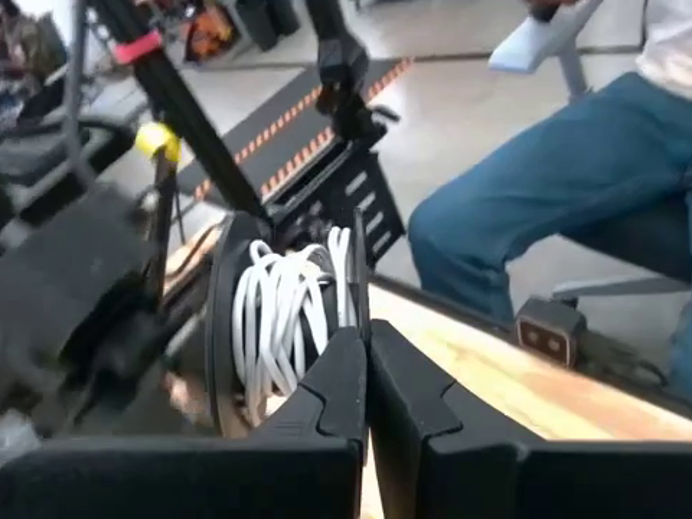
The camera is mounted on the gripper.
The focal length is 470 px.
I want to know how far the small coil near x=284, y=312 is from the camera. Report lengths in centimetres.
12.1cm

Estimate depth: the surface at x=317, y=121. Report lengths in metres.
2.737m

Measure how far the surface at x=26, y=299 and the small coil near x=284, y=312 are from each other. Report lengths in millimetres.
103mm

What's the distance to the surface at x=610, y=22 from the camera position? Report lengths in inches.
85.2in

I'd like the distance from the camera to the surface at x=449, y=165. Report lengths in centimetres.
195.6cm

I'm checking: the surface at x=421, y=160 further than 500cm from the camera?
no

